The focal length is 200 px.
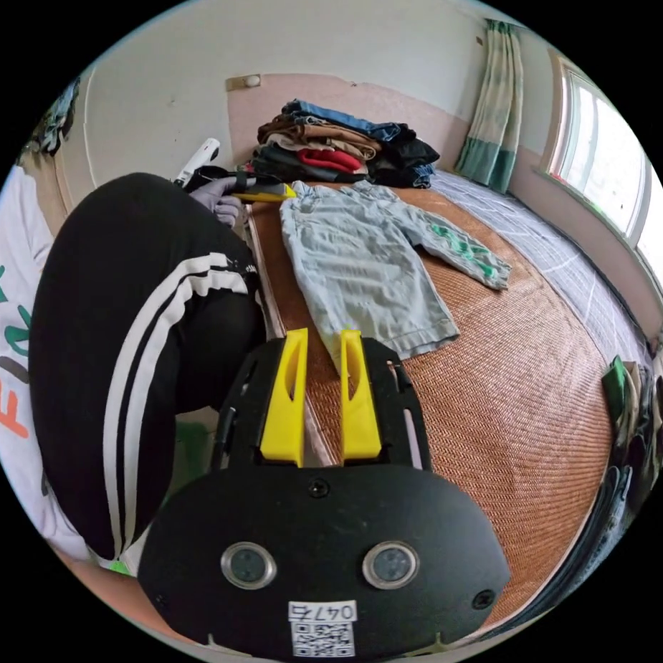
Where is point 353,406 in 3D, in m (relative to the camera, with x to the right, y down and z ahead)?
(0.008, 0.029, 0.074)

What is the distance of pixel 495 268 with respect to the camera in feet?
1.268

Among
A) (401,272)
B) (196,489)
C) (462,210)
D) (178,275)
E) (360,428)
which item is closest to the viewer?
(196,489)

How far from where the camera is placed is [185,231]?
0.509 feet

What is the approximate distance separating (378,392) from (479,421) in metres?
0.226

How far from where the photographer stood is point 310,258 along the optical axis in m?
0.342

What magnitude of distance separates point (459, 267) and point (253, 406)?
1.509ft

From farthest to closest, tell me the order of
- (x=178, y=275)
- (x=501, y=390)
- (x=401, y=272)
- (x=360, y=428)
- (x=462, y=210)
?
(x=462, y=210)
(x=401, y=272)
(x=501, y=390)
(x=178, y=275)
(x=360, y=428)

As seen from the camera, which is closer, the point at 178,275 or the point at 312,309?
the point at 178,275

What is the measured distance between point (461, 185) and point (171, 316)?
177.1 centimetres

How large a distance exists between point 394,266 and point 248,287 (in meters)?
0.250

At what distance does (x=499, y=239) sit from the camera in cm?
52.5

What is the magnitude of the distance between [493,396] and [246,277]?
418 millimetres

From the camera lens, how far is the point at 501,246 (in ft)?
1.611

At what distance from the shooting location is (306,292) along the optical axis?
0.290 metres

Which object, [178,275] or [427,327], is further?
[427,327]

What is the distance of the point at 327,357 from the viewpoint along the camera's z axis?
25.3 centimetres

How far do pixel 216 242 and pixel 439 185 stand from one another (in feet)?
4.013

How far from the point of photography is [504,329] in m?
0.290

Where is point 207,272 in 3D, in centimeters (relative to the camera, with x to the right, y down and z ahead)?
(-14.2, -6.8, 20.1)

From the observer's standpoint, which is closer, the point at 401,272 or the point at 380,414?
the point at 380,414

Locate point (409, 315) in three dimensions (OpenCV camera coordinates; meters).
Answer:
(0.113, -0.023, 0.278)

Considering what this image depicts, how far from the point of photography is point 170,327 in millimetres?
161
